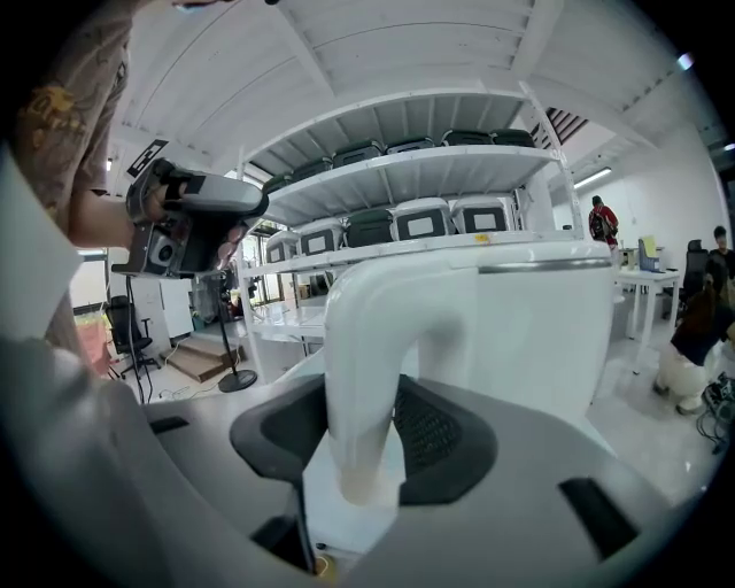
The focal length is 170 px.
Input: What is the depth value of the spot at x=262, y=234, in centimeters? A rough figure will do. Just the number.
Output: 525
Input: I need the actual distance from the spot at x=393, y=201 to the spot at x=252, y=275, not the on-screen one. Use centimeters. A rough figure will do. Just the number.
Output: 113
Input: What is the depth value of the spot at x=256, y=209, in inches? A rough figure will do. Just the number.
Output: 5
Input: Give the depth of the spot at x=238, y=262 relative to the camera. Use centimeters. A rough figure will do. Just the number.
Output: 101
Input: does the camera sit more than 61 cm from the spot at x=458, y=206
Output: yes
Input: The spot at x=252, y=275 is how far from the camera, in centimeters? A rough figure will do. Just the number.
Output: 100
